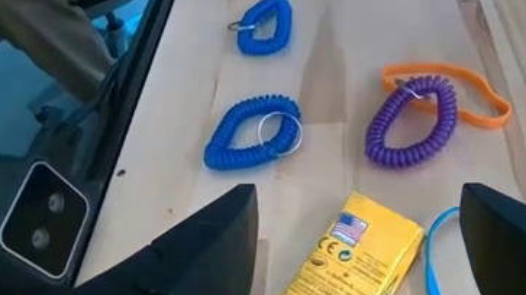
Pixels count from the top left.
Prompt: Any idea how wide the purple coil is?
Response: 39 mm

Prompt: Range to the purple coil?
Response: 241 mm

